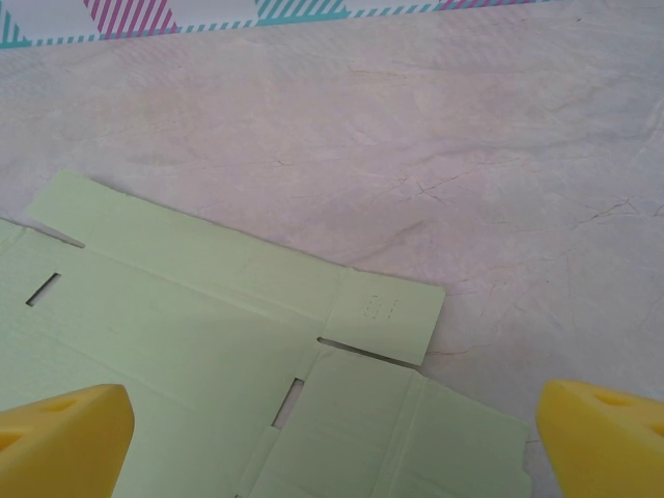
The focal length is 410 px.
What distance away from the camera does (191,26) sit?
1.353 ft

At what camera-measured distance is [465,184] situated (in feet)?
0.72

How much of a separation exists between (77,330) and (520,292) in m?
0.20

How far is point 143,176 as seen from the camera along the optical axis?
0.26m

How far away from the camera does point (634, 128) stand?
23.1cm

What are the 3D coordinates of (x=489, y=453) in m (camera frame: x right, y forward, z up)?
(0.056, 0.139, -0.070)

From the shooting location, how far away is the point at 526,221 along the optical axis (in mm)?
199

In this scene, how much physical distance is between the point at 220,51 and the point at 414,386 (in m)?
0.32

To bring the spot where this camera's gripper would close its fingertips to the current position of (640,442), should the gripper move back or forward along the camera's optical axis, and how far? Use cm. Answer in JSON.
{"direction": "back", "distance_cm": 2.9}

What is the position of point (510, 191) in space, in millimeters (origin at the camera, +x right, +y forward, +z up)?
(96, 212, 31)

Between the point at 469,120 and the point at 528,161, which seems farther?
the point at 469,120

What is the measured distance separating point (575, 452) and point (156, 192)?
0.775ft

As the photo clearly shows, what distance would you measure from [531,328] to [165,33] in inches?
17.36

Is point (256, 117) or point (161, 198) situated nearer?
point (161, 198)

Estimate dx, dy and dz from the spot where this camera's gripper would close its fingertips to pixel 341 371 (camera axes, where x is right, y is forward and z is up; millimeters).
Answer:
(4, 71, -14)

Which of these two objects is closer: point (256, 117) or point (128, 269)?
point (128, 269)

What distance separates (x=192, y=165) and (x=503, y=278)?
19.2cm

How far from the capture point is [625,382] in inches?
5.85

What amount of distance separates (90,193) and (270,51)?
0.19 metres

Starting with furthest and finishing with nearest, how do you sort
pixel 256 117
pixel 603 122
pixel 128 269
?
1. pixel 256 117
2. pixel 603 122
3. pixel 128 269

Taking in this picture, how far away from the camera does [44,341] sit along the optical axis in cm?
18.8

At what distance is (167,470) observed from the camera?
0.486ft

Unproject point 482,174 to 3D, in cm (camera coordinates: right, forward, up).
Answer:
(8.5, 22.2, 4.1)

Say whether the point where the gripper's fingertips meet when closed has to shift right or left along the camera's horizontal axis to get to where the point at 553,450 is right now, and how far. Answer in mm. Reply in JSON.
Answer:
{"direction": "right", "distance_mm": 48}

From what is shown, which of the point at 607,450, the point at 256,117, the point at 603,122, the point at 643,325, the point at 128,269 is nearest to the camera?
the point at 607,450

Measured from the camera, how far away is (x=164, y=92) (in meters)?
0.32

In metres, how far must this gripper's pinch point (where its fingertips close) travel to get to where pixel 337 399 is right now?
0.07
